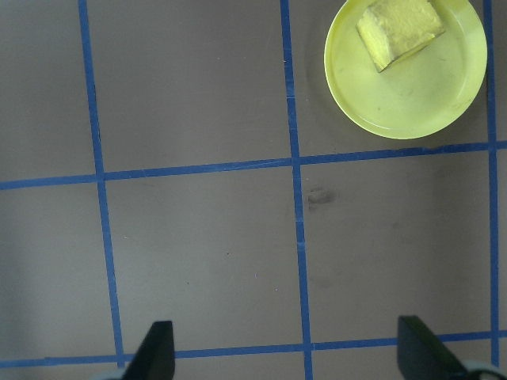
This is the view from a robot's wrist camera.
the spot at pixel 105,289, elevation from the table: 0 mm
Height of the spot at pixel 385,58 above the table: 29 mm
